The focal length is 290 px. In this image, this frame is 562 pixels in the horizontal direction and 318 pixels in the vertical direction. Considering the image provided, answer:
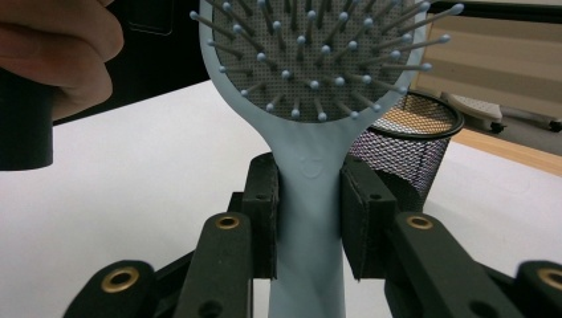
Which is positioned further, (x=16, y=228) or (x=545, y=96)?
(x=545, y=96)

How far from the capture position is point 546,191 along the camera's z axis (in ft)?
0.961

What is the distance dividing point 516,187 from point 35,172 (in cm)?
51.6

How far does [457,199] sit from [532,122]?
193.9 centimetres

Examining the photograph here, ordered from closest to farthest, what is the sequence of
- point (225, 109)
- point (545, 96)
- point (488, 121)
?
point (225, 109) < point (545, 96) < point (488, 121)

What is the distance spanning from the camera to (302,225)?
0.090 meters

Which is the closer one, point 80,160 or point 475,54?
point 80,160

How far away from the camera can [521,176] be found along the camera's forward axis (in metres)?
0.311

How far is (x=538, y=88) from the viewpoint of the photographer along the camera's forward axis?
3.564 ft

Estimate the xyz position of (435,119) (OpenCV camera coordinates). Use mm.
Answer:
(129, -33, 238)

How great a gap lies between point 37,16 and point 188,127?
322 millimetres

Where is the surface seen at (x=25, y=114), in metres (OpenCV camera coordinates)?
(-0.085, -0.015, 0.096)

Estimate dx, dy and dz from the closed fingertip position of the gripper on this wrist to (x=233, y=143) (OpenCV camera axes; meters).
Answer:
(-0.068, -0.029, 0.257)

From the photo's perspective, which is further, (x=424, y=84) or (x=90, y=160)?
(x=424, y=84)

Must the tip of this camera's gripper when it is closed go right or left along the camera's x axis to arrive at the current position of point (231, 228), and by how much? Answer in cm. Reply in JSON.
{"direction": "left", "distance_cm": 2.0}

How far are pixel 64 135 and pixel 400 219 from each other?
1.462ft

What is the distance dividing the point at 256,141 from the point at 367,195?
30.8 cm

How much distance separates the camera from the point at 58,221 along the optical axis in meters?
0.254

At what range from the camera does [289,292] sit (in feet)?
0.293

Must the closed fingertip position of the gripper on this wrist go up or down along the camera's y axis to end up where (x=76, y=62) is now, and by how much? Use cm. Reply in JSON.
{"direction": "up", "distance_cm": 4.1}

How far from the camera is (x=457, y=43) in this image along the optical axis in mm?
1194

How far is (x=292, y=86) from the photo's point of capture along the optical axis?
0.082 m

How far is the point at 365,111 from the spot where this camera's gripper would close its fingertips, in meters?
0.038

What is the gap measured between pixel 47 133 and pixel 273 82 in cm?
8.6

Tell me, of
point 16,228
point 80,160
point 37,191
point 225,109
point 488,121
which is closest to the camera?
point 16,228

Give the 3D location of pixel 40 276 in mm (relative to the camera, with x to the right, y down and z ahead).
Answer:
(-176, 86, 210)

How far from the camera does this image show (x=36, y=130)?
99 mm
